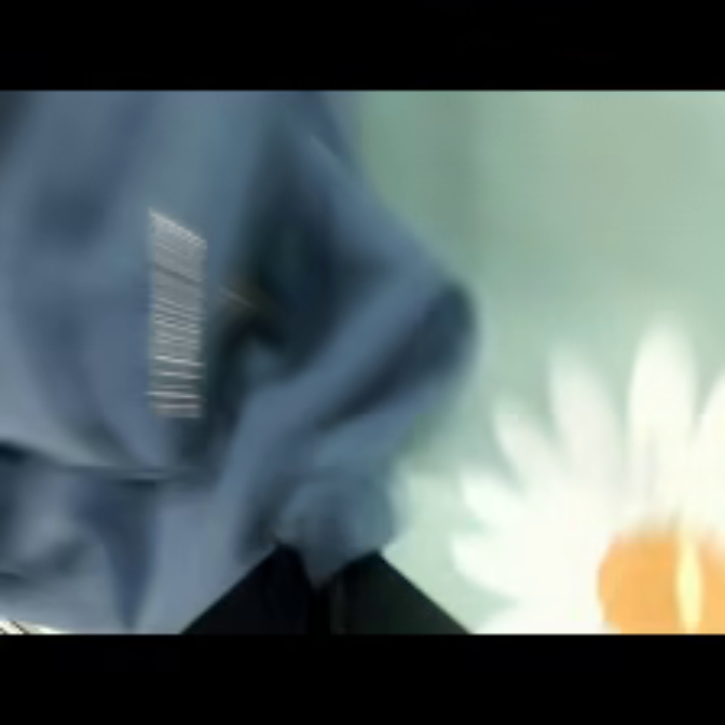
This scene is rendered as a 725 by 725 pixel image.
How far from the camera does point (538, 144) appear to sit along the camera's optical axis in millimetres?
164

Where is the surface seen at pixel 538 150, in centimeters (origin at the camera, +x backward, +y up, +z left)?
(-16.5, 5.6, -5.0)

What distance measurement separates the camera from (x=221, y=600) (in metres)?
0.145

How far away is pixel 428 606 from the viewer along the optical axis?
14.3 cm

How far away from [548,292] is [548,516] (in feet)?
0.198

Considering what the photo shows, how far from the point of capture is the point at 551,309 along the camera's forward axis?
0.579ft

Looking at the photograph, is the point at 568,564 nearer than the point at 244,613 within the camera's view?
No

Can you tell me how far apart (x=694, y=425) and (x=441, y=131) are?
88mm

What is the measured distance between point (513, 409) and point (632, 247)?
0.164 ft

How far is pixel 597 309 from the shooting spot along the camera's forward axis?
0.558 feet

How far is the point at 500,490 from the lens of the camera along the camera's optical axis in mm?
203

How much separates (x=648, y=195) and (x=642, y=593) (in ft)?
0.321

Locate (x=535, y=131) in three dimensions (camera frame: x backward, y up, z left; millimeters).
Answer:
(-164, 60, -49)

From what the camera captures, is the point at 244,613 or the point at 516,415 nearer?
the point at 244,613

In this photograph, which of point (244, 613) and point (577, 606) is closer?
point (244, 613)

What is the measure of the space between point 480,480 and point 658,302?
0.067 meters

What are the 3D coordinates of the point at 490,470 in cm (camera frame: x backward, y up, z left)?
(-20.2, -1.9, -4.8)

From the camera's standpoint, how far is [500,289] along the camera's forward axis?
182mm

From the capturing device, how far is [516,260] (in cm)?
17.7

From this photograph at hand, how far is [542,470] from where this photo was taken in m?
0.193
